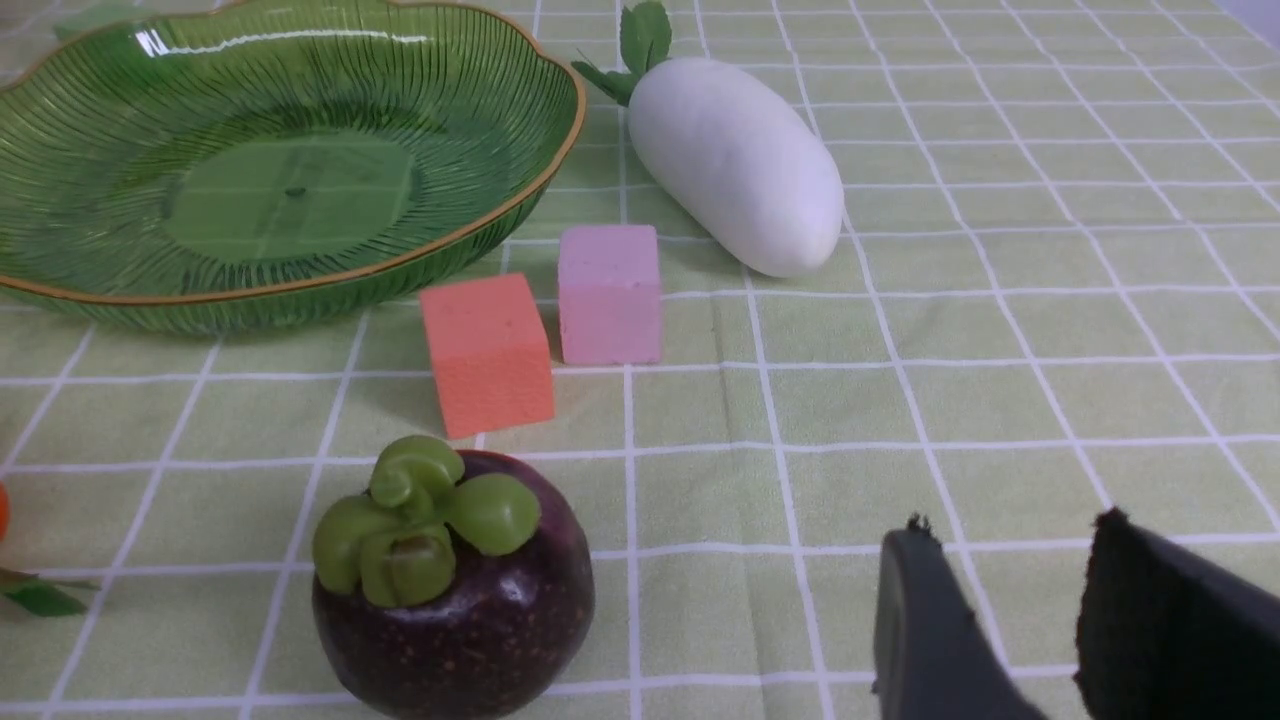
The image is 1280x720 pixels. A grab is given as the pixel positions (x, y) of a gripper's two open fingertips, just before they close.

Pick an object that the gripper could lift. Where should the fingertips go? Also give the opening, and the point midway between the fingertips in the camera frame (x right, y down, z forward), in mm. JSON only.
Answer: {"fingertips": [[541, 289], [681, 353]], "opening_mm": 61, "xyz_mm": [-18, -20, 320]}

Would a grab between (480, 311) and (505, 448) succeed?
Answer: Yes

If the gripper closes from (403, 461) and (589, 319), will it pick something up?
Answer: No

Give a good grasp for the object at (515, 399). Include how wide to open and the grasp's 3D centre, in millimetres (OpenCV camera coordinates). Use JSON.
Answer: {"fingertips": [[410, 352], [574, 409]], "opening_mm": 63, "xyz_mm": [-56, 1, 297]}

